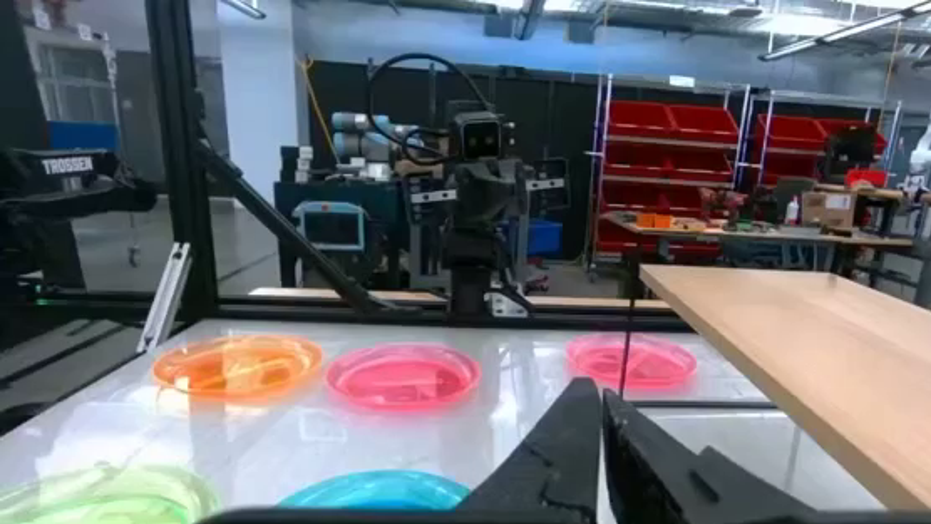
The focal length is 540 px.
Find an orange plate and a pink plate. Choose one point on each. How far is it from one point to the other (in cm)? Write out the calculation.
Orange plate: pixel (243, 367), depth ≈ 55.2 cm
Pink plate: pixel (396, 375), depth ≈ 56.3 cm
Offset across the image ≈ 15.4 cm
Depth offset = 56.3 - 55.2 = 1.1 cm
Distance = sqrt(offset across the image^2 + depth offset^2) = sqrt(15.4^2 + 1.1^2) = 15.4 cm
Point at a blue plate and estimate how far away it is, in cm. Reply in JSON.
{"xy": [385, 491], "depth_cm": 35.7}
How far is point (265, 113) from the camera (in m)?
4.425
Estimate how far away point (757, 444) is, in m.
0.486
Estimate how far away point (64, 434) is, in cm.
42.9
